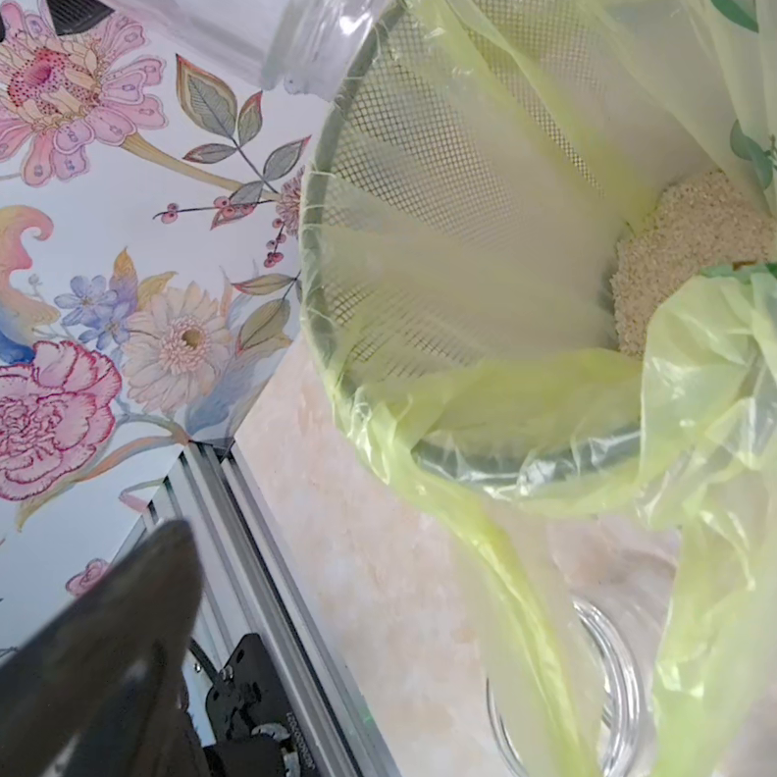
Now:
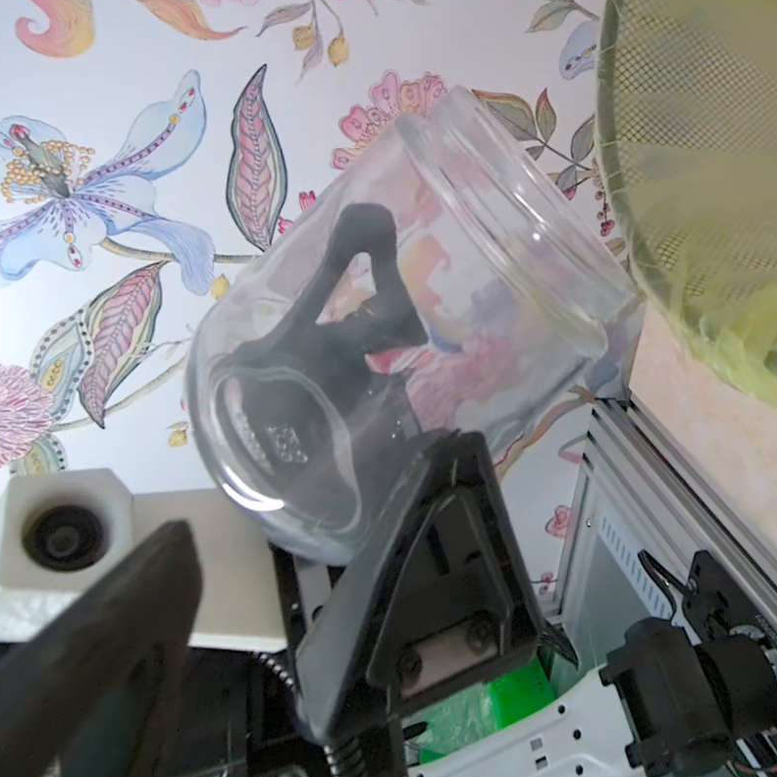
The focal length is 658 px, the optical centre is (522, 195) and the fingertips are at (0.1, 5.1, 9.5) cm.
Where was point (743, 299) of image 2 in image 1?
[404, 379]
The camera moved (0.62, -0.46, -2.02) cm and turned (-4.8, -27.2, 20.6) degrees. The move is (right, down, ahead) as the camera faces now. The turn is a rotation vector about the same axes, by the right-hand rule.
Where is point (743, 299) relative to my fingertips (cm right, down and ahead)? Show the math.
Match in image 1: (404, 379)
Lens distortion: small, but non-square pixels can throw off triangulation
Estimated depth: about 25.7 cm
Right of the camera: about 8.6 cm
Down from the camera: about 3.8 cm
From the fingertips = (right, down, depth) - fingertips = (8.6, 3.8, 25.7) - (0.1, 5.1, 9.5) = (8.5, -1.3, 16.2) cm
Would the fingertips close on that exact spot? no
